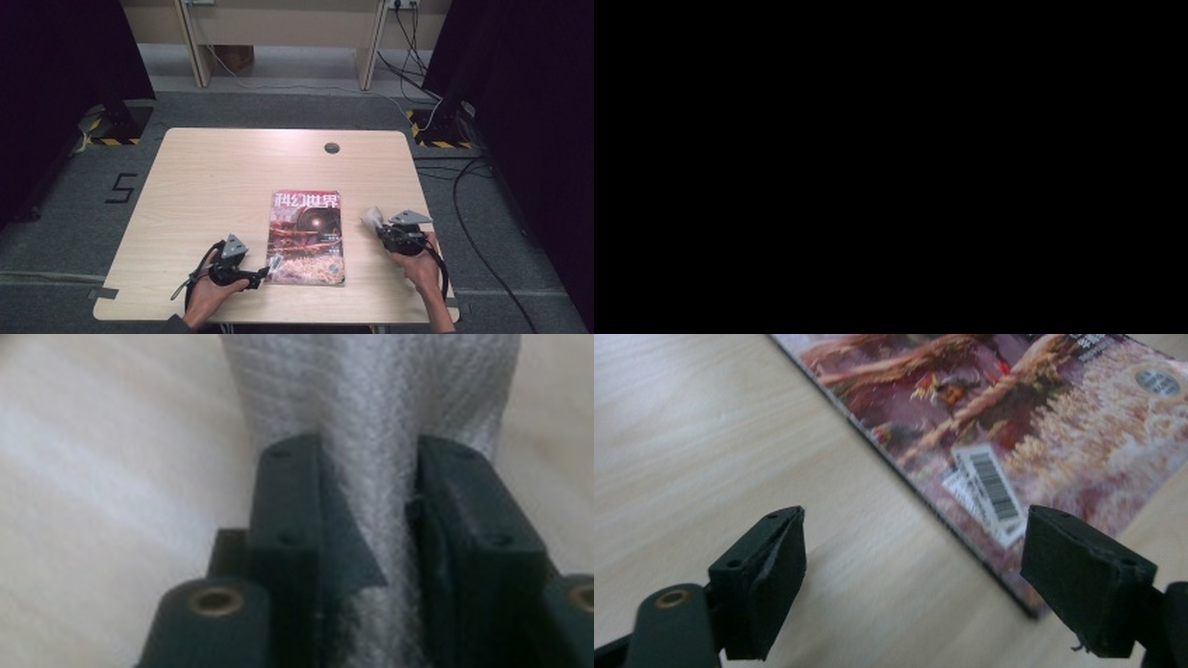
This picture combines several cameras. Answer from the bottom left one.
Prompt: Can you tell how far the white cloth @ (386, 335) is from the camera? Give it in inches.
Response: 3.7 in.

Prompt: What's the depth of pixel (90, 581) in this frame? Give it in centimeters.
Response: 13.4 cm.

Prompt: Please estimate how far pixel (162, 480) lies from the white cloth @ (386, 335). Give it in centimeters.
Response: 6.7 cm.

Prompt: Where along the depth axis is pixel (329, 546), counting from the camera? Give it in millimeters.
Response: 86 mm.

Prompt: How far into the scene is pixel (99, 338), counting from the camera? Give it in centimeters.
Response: 15.7 cm.

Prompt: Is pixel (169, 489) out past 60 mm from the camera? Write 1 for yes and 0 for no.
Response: 1

